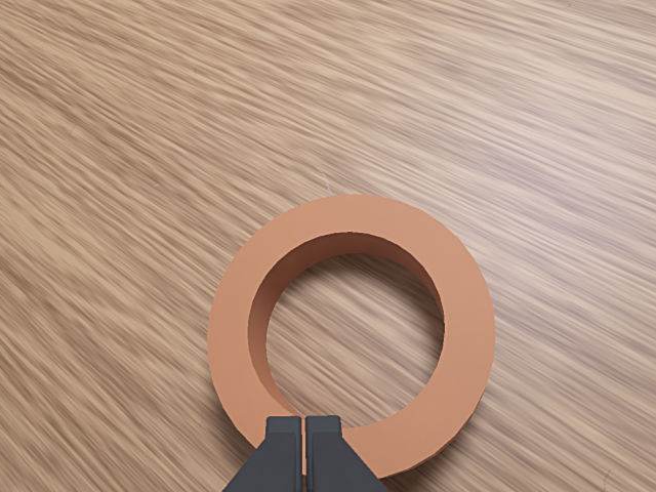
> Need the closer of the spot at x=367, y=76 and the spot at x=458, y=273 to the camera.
The spot at x=458, y=273
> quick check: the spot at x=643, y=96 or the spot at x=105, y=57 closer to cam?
The spot at x=643, y=96
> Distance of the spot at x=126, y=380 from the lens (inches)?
9 in
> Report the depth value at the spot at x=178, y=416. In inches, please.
9 in
